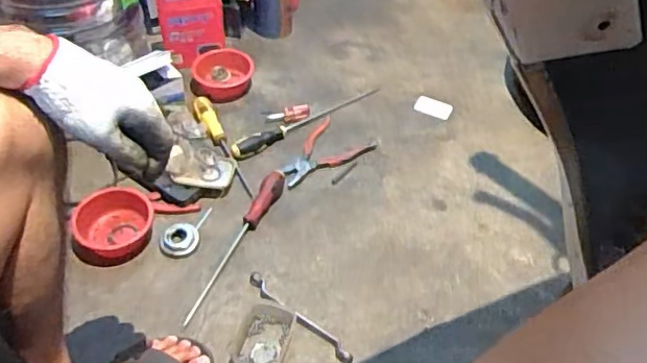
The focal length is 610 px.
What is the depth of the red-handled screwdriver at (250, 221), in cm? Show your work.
Edges: (274, 170), (185, 328)
Physical size across the view ~ 28.3 cm
Size in pixels = sqrt((274 - 185)**2 + (328 - 170)**2) = 181 px
Distance = focal length * physical size / size in pixels = 610 * 28.3 / 181 = 95.4 cm
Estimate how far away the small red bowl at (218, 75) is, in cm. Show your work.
Edges: (190, 71), (254, 71)
Physical size across the view ~ 12.9 cm
Size in pixels = 254 - 190 = 64 px
Distance = focal length * physical size / size in pixels = 610 * 12.9 / 64 = 123.0 cm
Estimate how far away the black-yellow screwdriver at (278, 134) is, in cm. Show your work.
Edges: (232, 151), (379, 89)
Physical size across the view ~ 30.5 cm
Size in pixels = sqrt((379 - 232)**2 + (151 - 89)**2) = 160 px
Distance = focal length * physical size / size in pixels = 610 * 30.5 / 160 = 116.3 cm
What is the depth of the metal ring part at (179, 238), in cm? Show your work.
Edges: (159, 240), (200, 239)
Physical size across the view ~ 6.5 cm
Size in pixels = sqrt((200 - 159)**2 + (240 - 239)**2) = 41 px
Distance = focal length * physical size / size in pixels = 610 * 6.5 / 41 = 96.7 cm
